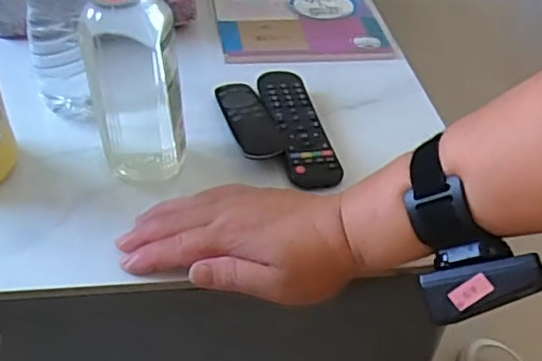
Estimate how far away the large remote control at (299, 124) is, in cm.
54.9
